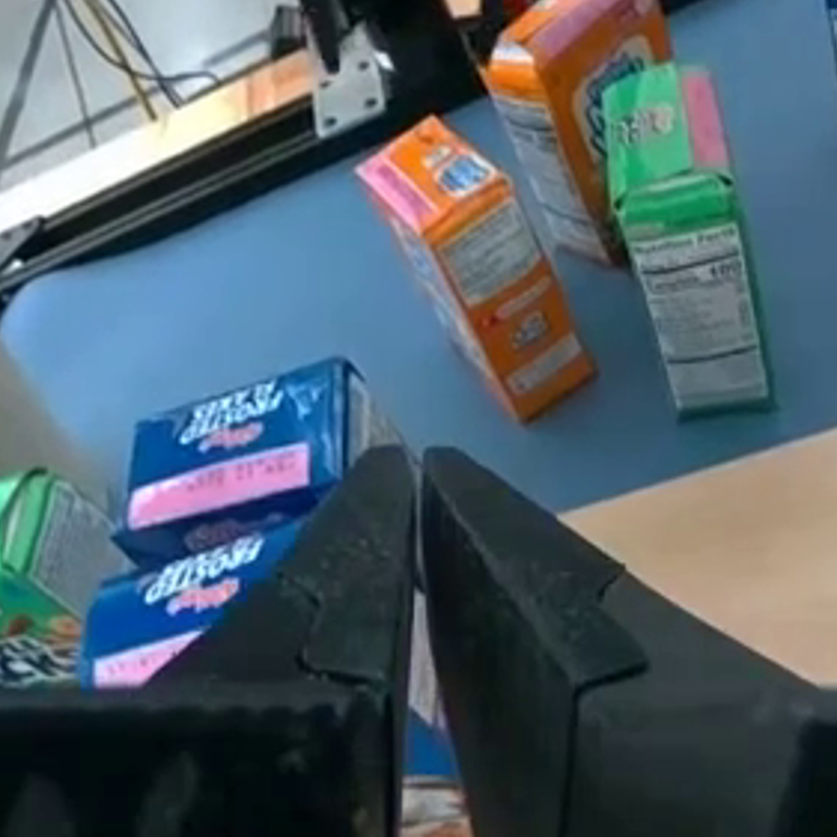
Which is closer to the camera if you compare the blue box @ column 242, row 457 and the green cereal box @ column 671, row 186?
The blue box is closer.
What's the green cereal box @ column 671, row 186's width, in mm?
37 mm or so.
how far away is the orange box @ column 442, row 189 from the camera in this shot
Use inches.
Depth: 14.6 in.
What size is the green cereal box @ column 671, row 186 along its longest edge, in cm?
Estimated 13.5 cm.
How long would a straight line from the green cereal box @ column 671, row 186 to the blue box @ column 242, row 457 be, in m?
Looks like 0.169 m.
